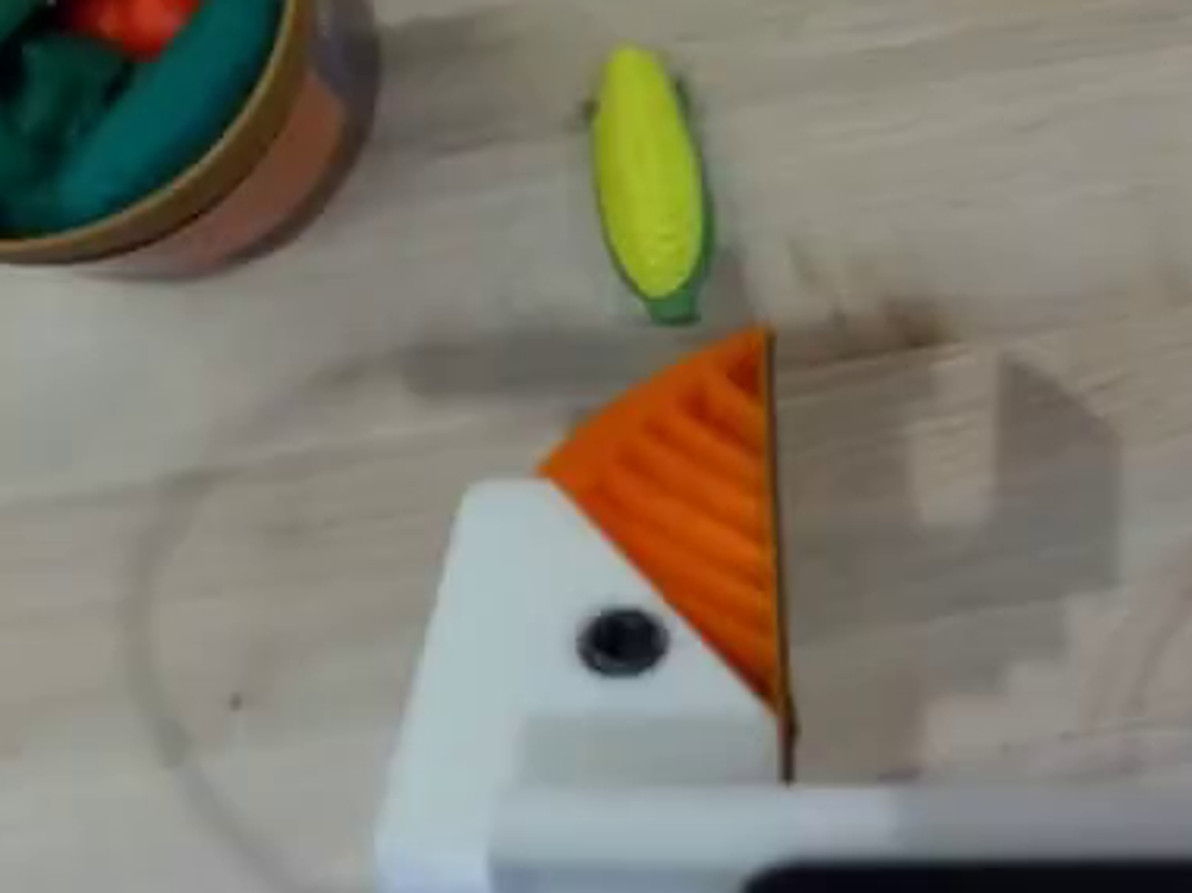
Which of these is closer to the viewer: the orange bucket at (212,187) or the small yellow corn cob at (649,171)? The orange bucket
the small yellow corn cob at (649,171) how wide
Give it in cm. Around 3.7 centimetres
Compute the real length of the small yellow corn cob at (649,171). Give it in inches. Around 3.7 inches
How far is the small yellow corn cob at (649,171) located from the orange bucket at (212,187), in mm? Around 129 millimetres
